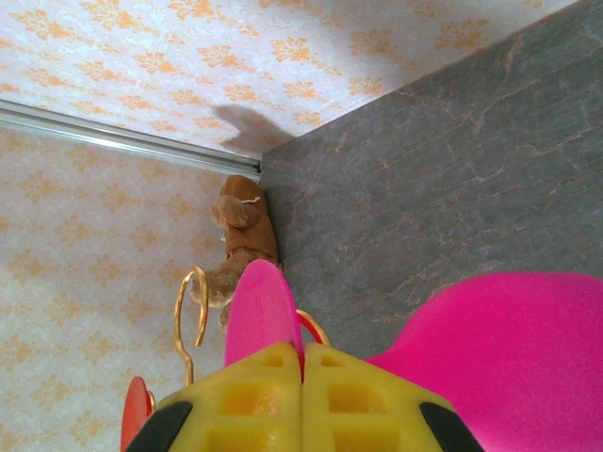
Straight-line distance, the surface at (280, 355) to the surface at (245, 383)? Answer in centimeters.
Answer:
1.3
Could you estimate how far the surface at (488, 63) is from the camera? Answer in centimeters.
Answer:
40.0
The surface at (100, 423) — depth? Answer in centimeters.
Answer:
67.6
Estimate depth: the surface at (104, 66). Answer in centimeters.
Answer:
49.6
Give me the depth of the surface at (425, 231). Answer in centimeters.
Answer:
44.3
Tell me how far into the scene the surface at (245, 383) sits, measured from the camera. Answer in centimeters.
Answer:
7.1
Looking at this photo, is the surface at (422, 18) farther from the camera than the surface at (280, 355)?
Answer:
Yes
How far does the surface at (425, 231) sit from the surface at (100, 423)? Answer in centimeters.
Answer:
67.8
